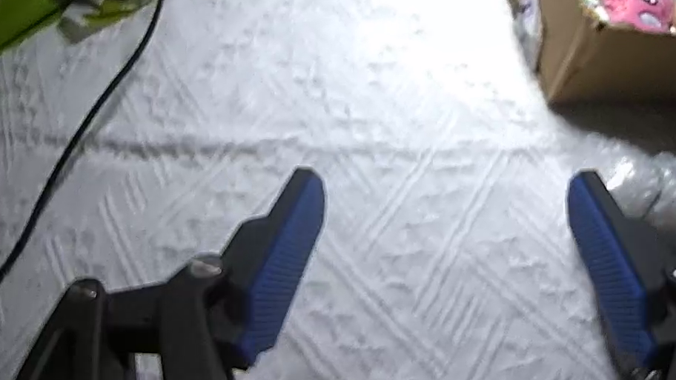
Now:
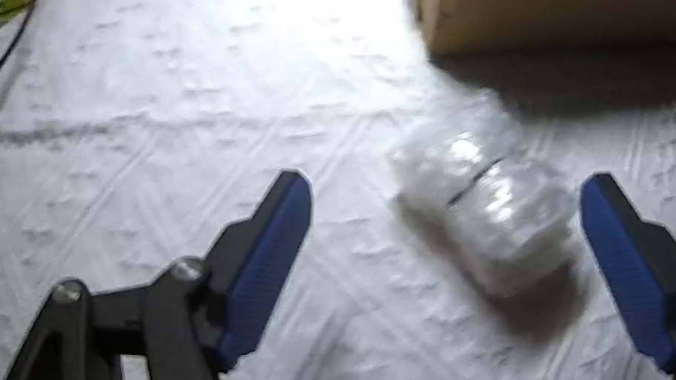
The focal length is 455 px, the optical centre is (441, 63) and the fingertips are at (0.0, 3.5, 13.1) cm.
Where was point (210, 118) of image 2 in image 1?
[366, 147]
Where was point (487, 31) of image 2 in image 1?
[601, 85]
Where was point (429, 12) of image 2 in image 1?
[552, 66]
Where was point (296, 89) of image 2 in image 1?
[443, 125]
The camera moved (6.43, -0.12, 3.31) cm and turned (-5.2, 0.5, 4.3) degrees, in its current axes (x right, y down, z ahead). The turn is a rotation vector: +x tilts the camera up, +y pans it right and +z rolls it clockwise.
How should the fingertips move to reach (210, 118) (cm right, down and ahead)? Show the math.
In image 1: (366, 147)
Lens distortion: too large to triangulate
Depth by eye ≈ 17.6 cm
Right of the camera ≈ -9.9 cm
Down from the camera ≈ 2.4 cm
From the fingertips = (right, down, depth) - fingertips = (-9.9, 2.4, 17.6) - (0.0, 3.5, 13.1) = (-9.9, -1.1, 4.5) cm
Between the fingers? no
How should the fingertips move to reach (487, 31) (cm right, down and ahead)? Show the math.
In image 1: (601, 85)
Lens distortion: too large to triangulate
Depth by eye ≈ 20.6 cm
Right of the camera = (x - centre x) · depth / focal length = (487 - 441) · 20.6 / 455 = 2.1 cm
Down from the camera = (y - centre y) · depth / focal length = (31 - 63) · 20.6 / 455 = -1.4 cm
From the fingertips = (right, down, depth) - fingertips = (2.1, -1.4, 20.6) - (0.0, 3.5, 13.1) = (2.1, -4.9, 7.5) cm
Between the fingers? no
